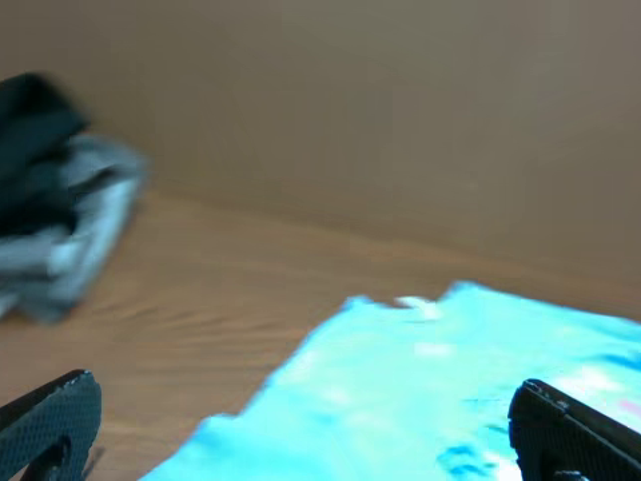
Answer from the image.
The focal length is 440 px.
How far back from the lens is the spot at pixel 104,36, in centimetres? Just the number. 47.3
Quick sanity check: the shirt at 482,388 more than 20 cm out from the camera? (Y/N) Y
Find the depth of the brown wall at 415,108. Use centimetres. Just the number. 58.6
